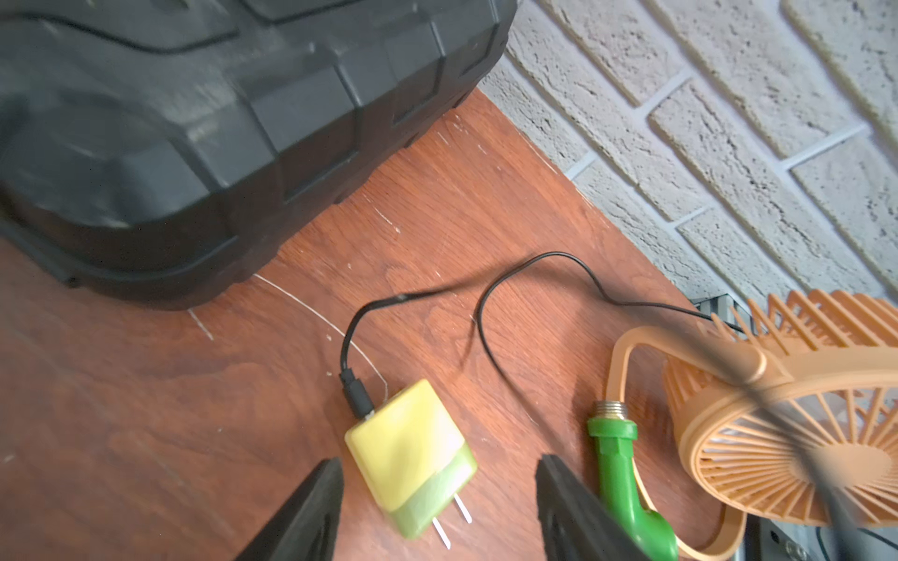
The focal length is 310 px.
> State the lateral offset of the black case @ (194, 122) with respect to the gripper tips. Roughly is fine.
7 centimeters left.
> For the next grasp on the unplugged yellow adapter @ (408, 437), shift left or shift right?
Left.
> Robot self-check: advance 1.7 centimeters in gripper direction; still short of the unplugged yellow adapter @ (408, 437)?
Yes.
